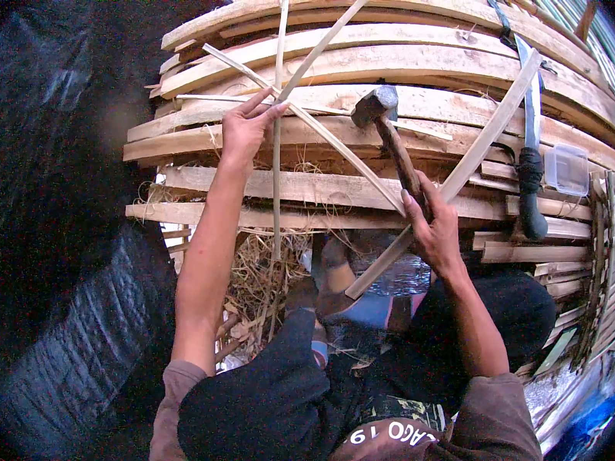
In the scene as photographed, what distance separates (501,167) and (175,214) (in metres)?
0.651

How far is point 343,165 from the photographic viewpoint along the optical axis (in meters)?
0.399

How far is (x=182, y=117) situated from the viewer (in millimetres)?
417

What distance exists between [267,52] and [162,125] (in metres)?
0.297

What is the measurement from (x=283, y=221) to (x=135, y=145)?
1.479 ft

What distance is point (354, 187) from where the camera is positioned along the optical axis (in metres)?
0.373

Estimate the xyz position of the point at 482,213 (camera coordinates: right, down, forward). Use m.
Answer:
(0.291, -0.026, 0.313)

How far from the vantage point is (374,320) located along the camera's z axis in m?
0.457

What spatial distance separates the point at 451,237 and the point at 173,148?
1.773ft

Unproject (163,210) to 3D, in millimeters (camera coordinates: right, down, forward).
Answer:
(-344, -46, 487)

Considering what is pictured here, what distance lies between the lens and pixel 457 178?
0.304 m

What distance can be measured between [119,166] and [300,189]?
551 millimetres

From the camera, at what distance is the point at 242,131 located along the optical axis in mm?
297

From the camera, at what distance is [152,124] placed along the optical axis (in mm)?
446

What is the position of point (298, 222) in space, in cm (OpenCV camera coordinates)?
(-1.6, -1.4, 42.9)

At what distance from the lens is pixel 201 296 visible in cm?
28.2

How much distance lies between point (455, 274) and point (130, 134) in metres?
0.775

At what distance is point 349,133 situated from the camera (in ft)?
1.116
